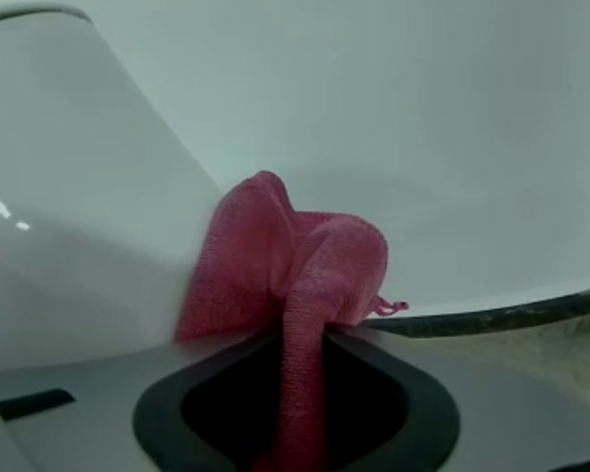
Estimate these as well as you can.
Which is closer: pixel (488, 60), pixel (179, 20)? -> Pixel (488, 60).
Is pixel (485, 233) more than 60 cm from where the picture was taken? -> Nope.
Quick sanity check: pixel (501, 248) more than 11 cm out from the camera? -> Yep.
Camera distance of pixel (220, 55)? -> Roughly 20.8 cm.
